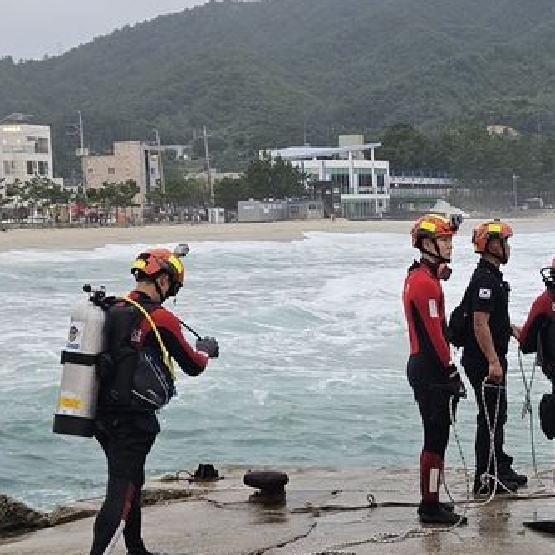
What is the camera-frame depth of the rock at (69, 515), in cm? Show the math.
Edge pixels: (46, 517), (96, 509)
Real span across the line of sight ≈ 35.7 cm
Apparent span = √((96 − 46)² + (517 − 509)²) = 51 px
Focal length ≈ 1210 px
Distance from the camera = focal length × real span ÷ apparent span = 1210 × 35.7 ÷ 51 = 847.0 cm
